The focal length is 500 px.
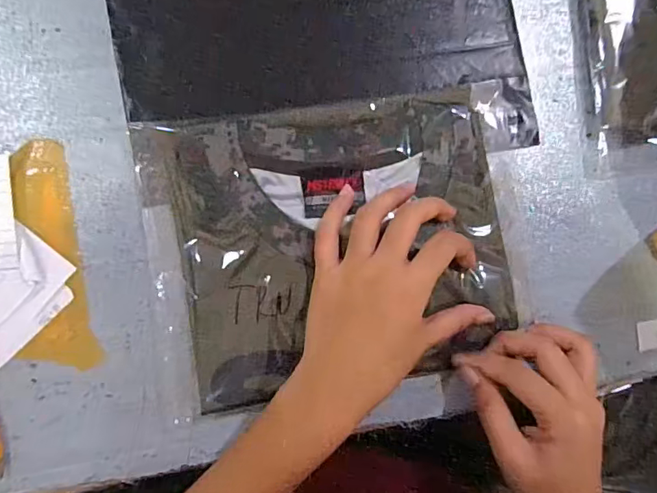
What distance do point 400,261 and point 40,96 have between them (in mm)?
254

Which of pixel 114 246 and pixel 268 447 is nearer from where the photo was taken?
pixel 268 447

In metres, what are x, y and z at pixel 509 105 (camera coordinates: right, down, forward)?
(0.130, -0.101, 0.351)

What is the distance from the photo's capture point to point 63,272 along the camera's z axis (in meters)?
0.330

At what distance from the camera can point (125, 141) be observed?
0.336m

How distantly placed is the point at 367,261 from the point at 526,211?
13.3cm

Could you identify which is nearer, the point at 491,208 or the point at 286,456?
the point at 286,456

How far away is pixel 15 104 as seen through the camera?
0.337m

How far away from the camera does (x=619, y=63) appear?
343 mm

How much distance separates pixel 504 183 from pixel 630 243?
0.342 ft

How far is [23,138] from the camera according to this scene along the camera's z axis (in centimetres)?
33.5

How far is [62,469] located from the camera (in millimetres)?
324

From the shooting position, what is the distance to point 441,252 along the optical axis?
0.981 ft

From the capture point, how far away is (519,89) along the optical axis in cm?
35.3

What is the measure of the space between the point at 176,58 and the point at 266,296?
6.72 inches

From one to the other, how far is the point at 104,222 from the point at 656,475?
1.088 meters

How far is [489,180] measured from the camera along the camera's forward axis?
33.9 centimetres

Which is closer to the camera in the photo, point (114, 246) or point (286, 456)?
point (286, 456)

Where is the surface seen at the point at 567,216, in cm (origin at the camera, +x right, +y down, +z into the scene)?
(17.3, -2.1, 35.0)

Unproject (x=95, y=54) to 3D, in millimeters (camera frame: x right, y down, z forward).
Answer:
(-152, -126, 341)

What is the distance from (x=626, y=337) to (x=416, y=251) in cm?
18.0
